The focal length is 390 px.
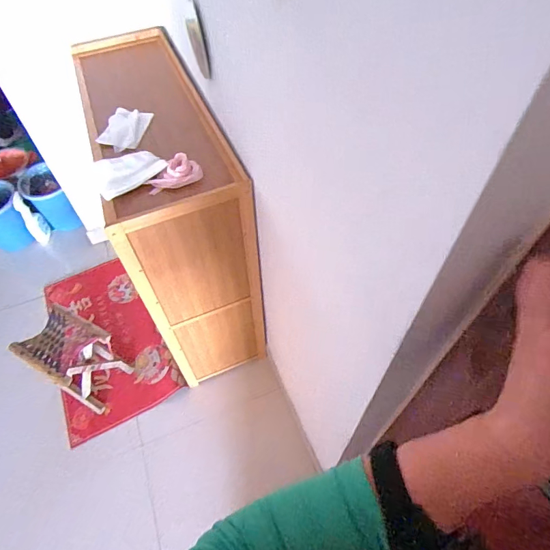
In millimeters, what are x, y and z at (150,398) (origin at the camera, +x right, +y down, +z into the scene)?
(-469, 460, 1469)

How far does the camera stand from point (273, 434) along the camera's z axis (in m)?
1.418

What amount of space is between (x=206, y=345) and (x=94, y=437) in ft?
1.813

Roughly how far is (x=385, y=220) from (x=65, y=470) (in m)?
1.328

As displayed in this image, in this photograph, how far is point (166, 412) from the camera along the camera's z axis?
145.1 cm

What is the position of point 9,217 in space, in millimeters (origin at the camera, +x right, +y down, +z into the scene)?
(-1251, -271, 1754)

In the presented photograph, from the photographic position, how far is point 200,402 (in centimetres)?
147.4

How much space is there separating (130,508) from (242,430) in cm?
43.3

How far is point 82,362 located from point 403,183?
4.030 ft

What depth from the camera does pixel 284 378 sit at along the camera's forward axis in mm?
1393

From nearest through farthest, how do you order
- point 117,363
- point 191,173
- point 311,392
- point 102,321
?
point 191,173 → point 311,392 → point 117,363 → point 102,321

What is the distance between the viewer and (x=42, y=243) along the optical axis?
1924 mm

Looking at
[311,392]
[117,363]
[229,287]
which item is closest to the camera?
[229,287]

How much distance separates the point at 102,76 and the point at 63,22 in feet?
1.361

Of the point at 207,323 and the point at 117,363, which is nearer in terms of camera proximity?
the point at 207,323

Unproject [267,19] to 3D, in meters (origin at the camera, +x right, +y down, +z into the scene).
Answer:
(-0.017, -0.568, 0.824)

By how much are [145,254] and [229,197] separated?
231 mm

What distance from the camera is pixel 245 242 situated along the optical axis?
38.37 inches

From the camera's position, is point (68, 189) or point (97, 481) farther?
point (68, 189)

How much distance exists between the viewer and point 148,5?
5.239 feet

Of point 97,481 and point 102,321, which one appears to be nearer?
point 97,481

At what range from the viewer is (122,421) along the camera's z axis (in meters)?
1.428

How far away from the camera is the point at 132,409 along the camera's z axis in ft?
4.741
